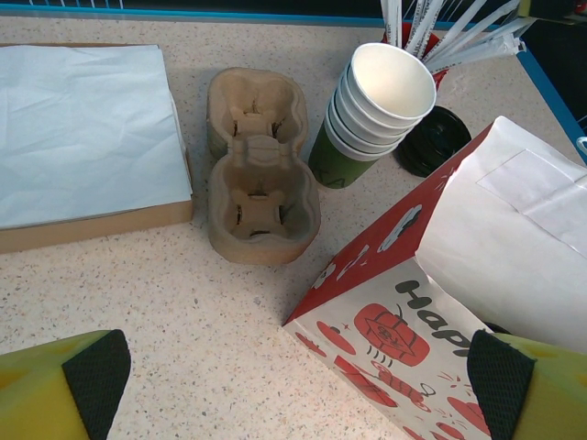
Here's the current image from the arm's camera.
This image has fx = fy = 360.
The z-distance from the camera to the point at 285,265 is 41 centimetres.
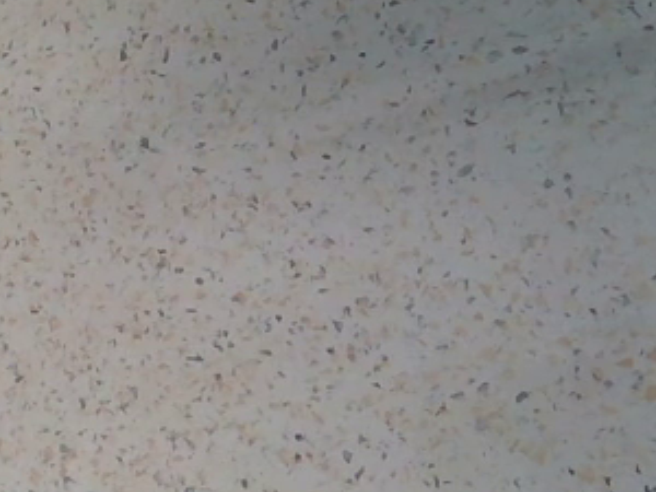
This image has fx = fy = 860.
The z-distance from the camera to the point at 44,423 is 27 centimetres.
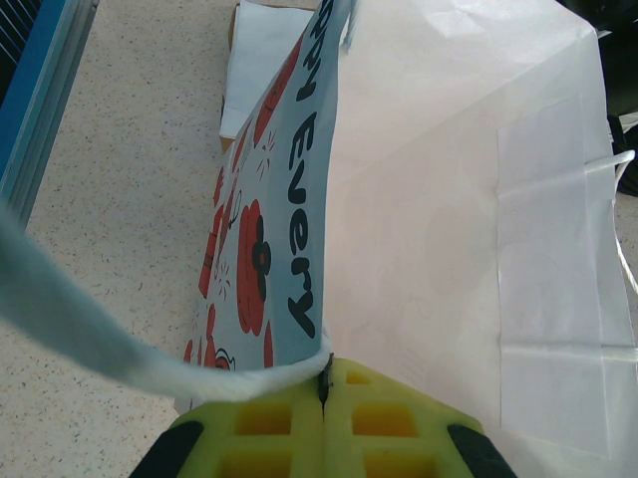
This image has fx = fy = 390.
The z-distance from the camera to the point at 81,145 is 46 centimetres.
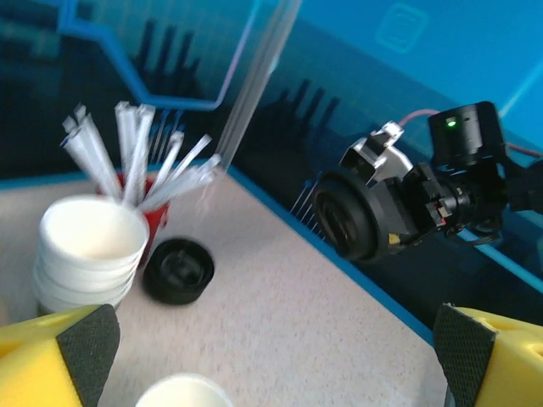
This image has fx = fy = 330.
The z-distance from the camera to the point at 522,65 is 55 centimetres.
